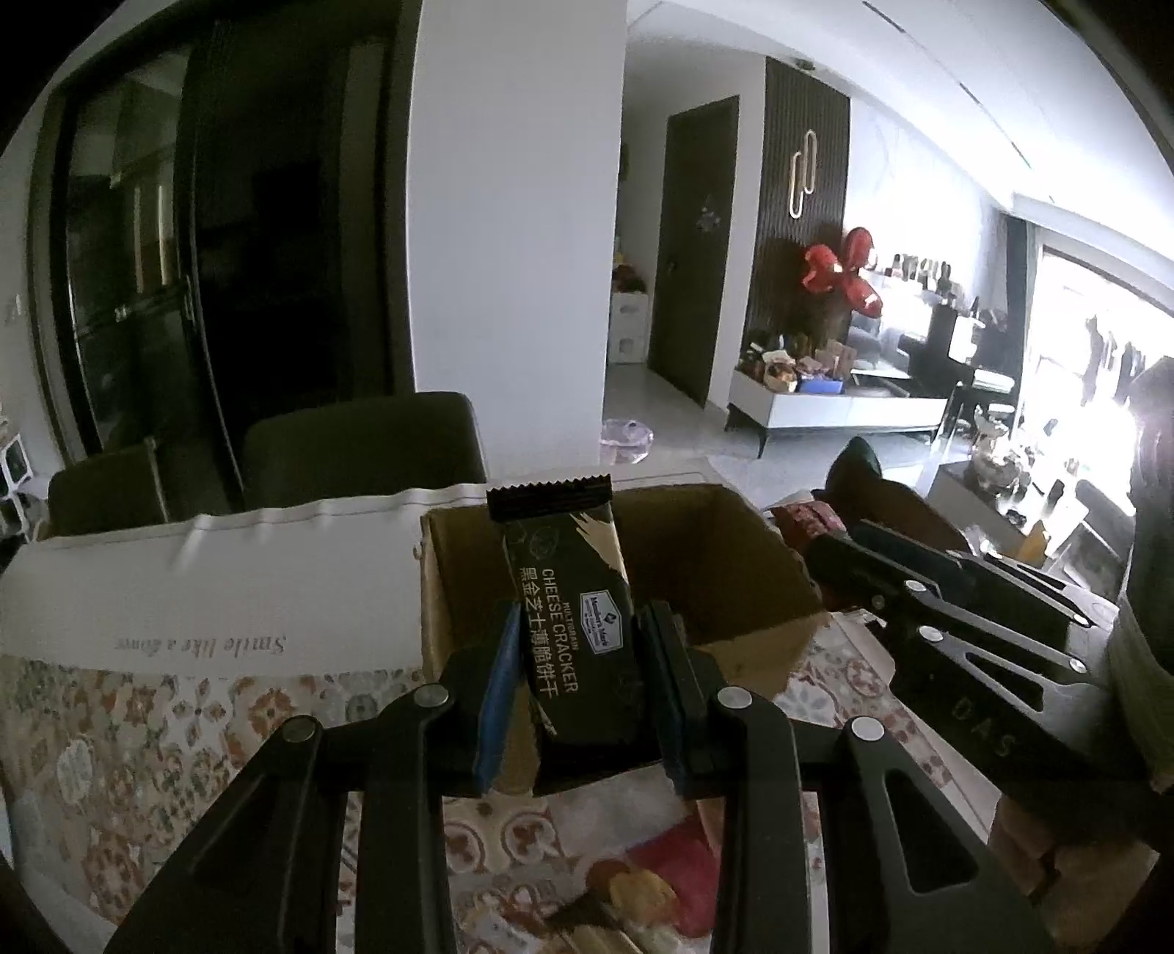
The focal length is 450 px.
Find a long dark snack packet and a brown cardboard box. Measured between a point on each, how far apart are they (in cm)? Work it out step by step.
Long dark snack packet: pixel (560, 538), depth ≈ 13.4 cm
Brown cardboard box: pixel (695, 544), depth ≈ 37.6 cm
Gap across the image ≈ 10.7 cm
Depth gap = 37.6 - 13.4 = 24.2 cm
Distance = √(gap across the image² + depth gap²) = √(10.7² + 24.2²) = 26.5 cm
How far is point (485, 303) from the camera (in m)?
1.185
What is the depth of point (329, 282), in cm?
114.0
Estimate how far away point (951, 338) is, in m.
2.465
